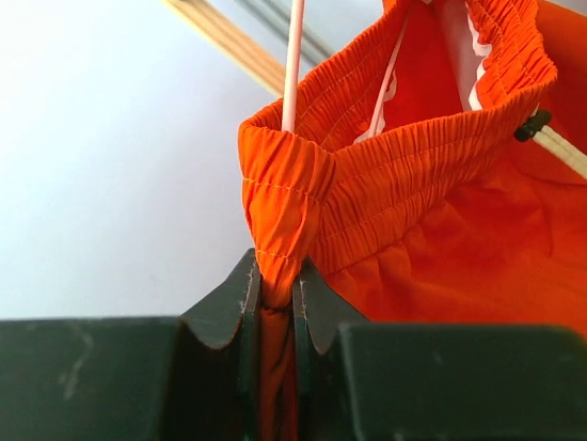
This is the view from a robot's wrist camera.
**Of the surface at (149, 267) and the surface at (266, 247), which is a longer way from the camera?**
The surface at (149, 267).

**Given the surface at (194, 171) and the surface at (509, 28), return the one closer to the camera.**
The surface at (509, 28).

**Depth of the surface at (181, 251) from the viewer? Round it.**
Around 54 cm.

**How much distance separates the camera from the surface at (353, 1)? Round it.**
Around 50 cm.

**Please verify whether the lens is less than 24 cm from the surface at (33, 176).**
No.

